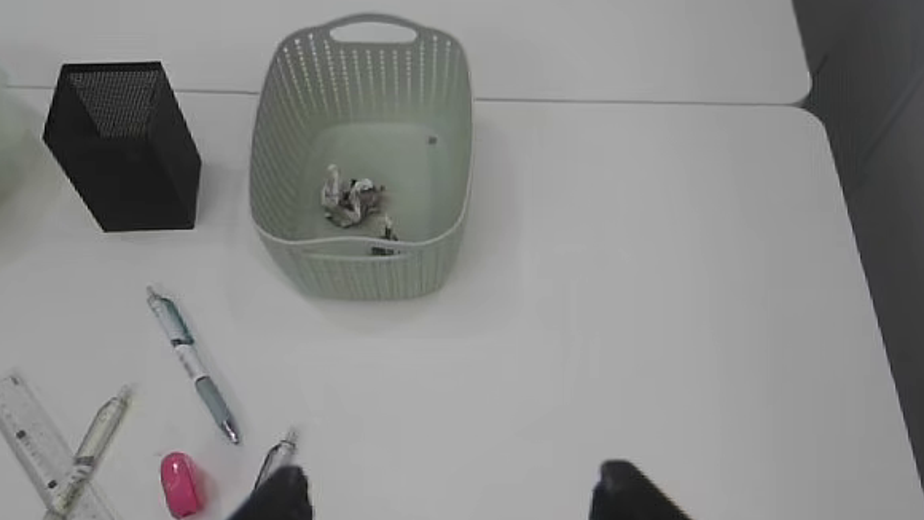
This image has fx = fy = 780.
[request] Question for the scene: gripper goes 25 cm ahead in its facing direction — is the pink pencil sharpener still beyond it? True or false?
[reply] True.
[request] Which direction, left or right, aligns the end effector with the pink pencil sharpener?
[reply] Left.
